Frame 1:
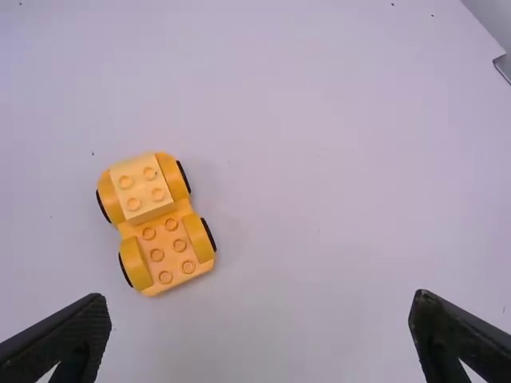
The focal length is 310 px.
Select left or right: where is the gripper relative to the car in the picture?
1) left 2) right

2

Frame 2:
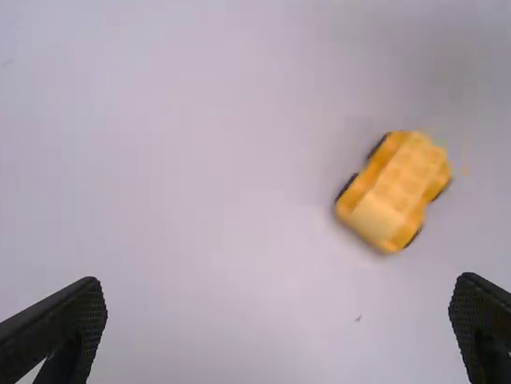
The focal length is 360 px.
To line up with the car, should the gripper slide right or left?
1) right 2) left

1

